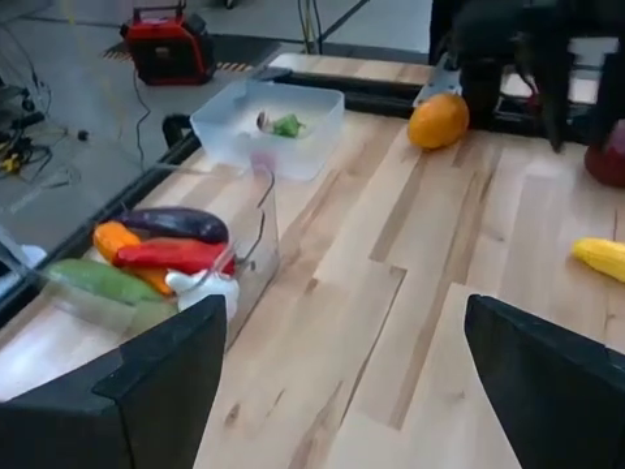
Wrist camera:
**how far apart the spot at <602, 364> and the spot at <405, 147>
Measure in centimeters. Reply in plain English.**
From the spot at <602, 364> to the spot at <405, 147> it is 54.2 centimeters.

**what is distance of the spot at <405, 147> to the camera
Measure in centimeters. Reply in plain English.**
The spot at <405, 147> is at a depth of 58.5 centimeters.

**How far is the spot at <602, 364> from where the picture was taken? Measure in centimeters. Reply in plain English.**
Along the camera's viewing axis, the spot at <602, 364> is 6.8 centimeters out.

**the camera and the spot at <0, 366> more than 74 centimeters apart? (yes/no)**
No.

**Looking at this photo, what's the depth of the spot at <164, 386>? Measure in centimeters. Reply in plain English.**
The spot at <164, 386> sits 7.1 centimeters from the camera.

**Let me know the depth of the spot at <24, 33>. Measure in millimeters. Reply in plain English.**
The spot at <24, 33> is at a depth of 4002 millimeters.

